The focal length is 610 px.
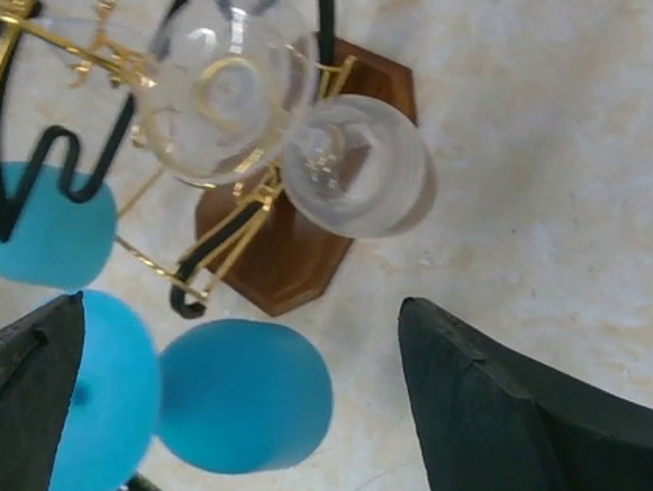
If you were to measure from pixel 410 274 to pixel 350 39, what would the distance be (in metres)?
0.192

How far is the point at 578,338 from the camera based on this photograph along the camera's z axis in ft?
1.318

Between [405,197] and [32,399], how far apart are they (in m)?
0.205

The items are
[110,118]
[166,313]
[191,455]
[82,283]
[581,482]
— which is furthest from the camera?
[110,118]

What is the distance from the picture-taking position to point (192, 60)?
0.202 metres

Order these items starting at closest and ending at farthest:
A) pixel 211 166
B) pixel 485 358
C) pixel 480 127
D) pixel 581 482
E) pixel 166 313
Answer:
pixel 581 482
pixel 485 358
pixel 211 166
pixel 480 127
pixel 166 313

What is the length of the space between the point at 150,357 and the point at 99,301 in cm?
3.0

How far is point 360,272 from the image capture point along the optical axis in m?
0.465

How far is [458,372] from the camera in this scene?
112mm

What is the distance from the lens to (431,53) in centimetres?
45.8

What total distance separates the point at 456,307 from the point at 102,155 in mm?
257

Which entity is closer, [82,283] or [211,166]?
[211,166]

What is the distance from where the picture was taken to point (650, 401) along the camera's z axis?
0.384 m

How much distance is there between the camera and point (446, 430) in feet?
0.392

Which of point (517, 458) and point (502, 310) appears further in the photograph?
point (502, 310)

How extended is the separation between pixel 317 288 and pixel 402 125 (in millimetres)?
200

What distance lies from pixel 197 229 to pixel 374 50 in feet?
0.677

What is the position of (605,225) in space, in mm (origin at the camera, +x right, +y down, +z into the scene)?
(173, -13, 402)

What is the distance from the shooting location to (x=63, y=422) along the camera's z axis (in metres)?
0.128

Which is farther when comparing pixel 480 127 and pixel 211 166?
pixel 480 127

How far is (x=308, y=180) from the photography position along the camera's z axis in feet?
0.915

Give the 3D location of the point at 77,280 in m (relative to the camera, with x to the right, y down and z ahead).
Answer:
(-0.169, 0.024, 0.399)

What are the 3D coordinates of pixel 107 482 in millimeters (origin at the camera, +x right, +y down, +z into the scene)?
(-71, 77, 195)
